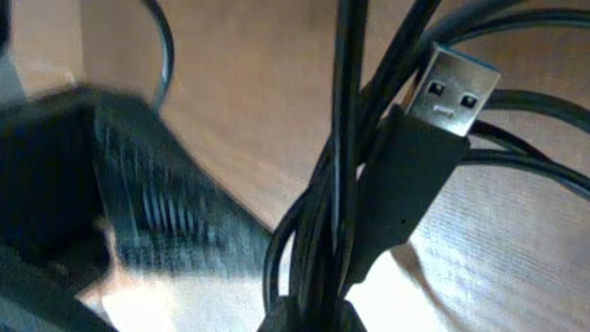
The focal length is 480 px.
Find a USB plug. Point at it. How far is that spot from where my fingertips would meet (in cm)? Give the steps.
Where the fingertips would meet: pixel (320, 321), depth ≈ 9.5 cm
USB plug: pixel (457, 85), depth ≈ 9.0 cm
Ahead = object depth - fingertip depth = 9.0 - 9.5 = -0.5 cm
Right of the fingertips ≈ 2.6 cm
Down from the fingertips ≈ -4.7 cm
Straight-line distance = √(ahead² + right² + down²) = √((-0.5)² + 2.6² + (-4.7)²) = 5.4 cm
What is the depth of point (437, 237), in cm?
19.9
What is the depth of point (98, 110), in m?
0.150
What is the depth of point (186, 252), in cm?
14.7
